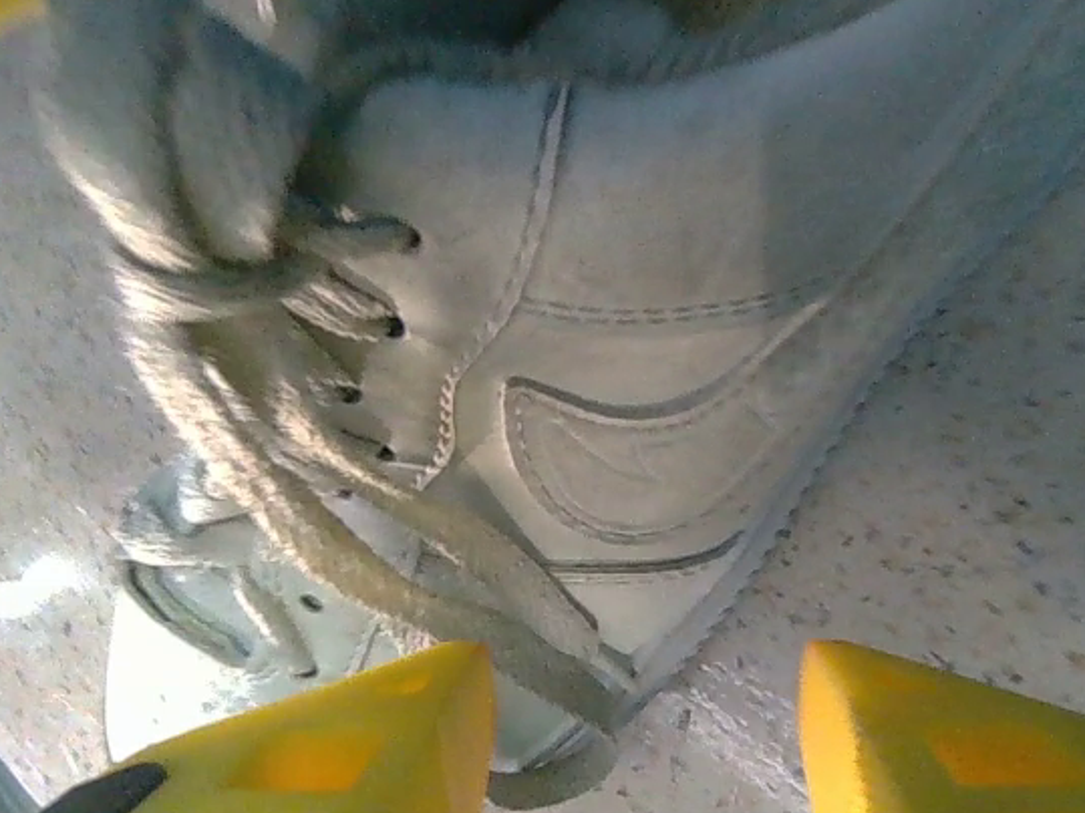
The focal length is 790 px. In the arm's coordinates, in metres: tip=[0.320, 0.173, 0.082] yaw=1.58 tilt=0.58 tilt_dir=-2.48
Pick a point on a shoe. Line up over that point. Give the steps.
Shoe: at (516, 300)
Spot straight below the gripper: (774, 558)
Gap right in the image: about -0.005 m
Gap up in the image: about 0.044 m
Image right, in the arm's axes = (cos(yaw), sin(yaw)) = (cos(1.58), sin(1.58)) = (-0.009, 1.000)
Image up, in the arm's axes = (-sin(yaw), cos(yaw)) = (-1.000, -0.009)
Move = gap right * image right + gap up * image up = -0.005 * (-0.009, 1.000) + 0.044 * (-1.000, -0.009) = (-0.044, -0.005) m
Target = tip + move = (0.320, 0.173) + (-0.044, -0.005) = (0.276, 0.168) m
Length of the move = sqrt((-0.044)^2 + (-0.005)^2) = 0.044 m
Lined up before the move (within 0.02 m)? 0.044 >= 0.02, so no
